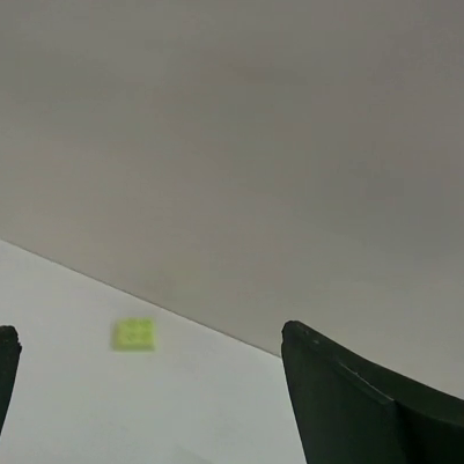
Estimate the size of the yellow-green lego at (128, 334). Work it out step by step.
Actual span ~ 4.6 cm
Edges: (113, 334), (154, 334)
Span in the image = 154 - 113 = 41 px
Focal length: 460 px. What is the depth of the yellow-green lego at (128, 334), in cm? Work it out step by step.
Distance from the camera = focal length * actual span / span in the image = 460 * 4.6 / 41 = 51.6 cm
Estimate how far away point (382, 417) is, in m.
0.080
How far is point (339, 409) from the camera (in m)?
0.100
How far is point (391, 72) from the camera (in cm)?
23.2
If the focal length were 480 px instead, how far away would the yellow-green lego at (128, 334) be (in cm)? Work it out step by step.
Distance from the camera = focal length * actual span / span in the image = 480 * 4.6 / 41 = 53.9 cm
